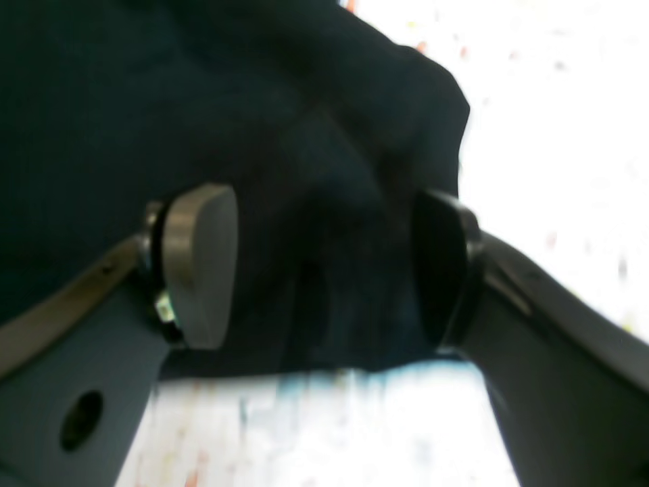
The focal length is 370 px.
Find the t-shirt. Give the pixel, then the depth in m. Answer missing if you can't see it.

<21, 135>, 0.193 m

